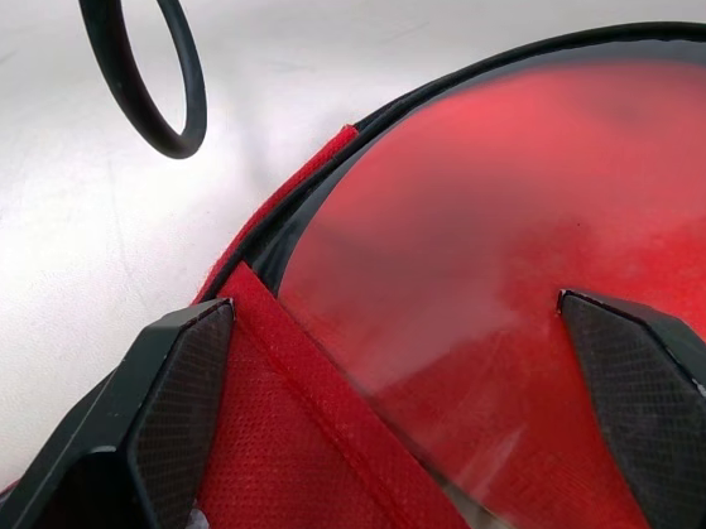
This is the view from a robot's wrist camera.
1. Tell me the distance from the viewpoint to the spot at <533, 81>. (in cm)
Around 13.0 cm.
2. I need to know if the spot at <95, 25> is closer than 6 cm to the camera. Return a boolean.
False
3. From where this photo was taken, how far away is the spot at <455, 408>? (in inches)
Maybe 3.8 in.
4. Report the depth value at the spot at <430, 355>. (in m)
Depth: 0.101 m.
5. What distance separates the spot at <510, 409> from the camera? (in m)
I'd say 0.095 m.
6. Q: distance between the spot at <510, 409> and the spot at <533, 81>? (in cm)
Around 8.5 cm, point to point.
